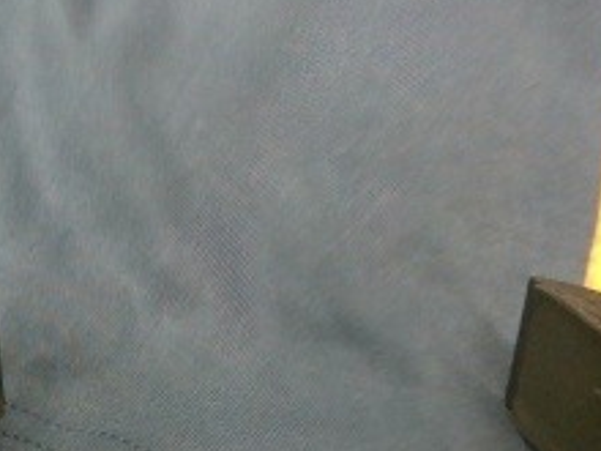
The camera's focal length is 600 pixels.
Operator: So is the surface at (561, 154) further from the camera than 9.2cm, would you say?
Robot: yes
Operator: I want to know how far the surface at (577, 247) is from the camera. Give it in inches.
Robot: It's roughly 4.4in from the lens.
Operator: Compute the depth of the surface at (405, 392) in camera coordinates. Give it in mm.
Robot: Roughly 97mm.
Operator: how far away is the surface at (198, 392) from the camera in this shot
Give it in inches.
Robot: Roughly 3.7in.
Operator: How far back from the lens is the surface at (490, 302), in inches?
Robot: Close to 4.2in.
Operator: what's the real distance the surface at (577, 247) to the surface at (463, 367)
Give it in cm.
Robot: Roughly 3.1cm.
